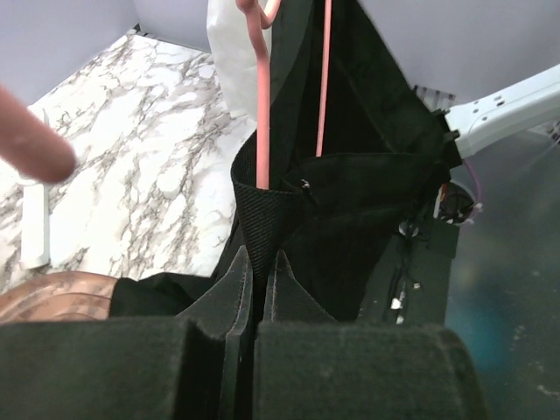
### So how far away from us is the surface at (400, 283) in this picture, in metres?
about 0.507 metres

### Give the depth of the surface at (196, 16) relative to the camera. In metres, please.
about 0.847 metres

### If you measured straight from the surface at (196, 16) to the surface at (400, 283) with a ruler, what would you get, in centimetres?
about 79.0 centimetres

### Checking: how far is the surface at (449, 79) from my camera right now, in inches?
about 29.0 inches

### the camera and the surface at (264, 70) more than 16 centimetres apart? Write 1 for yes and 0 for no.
0

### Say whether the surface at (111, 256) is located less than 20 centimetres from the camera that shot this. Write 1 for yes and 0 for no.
0

